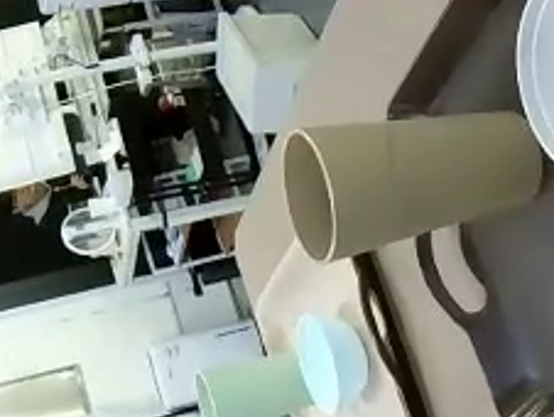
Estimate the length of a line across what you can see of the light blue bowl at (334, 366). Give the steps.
True span ≈ 9.4 cm
Edge pixels: (318, 316), (347, 402)
Span in pixels = sqrt((347 - 318)^2 + (402 - 316)^2) = 91 px
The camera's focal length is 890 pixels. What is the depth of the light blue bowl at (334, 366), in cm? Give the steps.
Distance from the camera = focal length * true span / span in pixels = 890 * 9.4 / 91 = 91.9 cm
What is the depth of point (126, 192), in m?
3.27
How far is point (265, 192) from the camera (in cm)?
117.2
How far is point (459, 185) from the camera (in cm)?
55.2
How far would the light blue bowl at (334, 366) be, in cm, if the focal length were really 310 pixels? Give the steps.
Distance from the camera = focal length * true span / span in pixels = 310 * 9.4 / 91 = 32.0 cm
